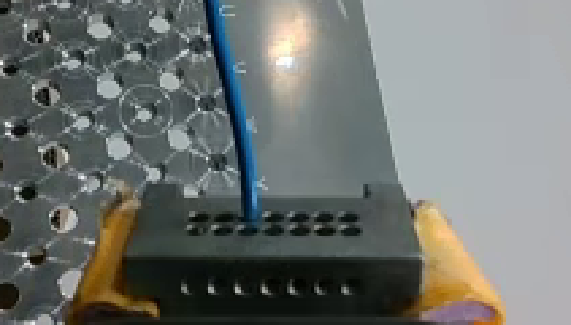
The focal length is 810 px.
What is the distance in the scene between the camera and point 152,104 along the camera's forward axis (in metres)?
0.262

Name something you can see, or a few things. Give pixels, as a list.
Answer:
- connector [274, 250]

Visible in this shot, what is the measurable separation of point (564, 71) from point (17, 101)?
200mm

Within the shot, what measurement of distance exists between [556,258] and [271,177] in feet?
0.362

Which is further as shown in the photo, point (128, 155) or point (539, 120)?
point (539, 120)

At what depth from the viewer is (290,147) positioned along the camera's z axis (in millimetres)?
273

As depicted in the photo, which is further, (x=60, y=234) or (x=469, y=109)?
(x=469, y=109)

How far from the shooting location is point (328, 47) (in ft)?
0.924

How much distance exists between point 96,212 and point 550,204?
16.4 centimetres

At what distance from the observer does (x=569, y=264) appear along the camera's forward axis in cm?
30.1

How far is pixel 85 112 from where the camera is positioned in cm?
25.7

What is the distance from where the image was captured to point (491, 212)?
0.970 feet

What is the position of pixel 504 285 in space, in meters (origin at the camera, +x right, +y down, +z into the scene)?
(0.077, 0.043, 0.293)

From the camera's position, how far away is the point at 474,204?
0.966ft

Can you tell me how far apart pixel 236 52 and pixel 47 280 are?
0.095 metres

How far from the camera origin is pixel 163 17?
10.70 inches

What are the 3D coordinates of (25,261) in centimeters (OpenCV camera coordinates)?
(-7.8, 3.0, 24.5)

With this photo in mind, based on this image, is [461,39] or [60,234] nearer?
[60,234]
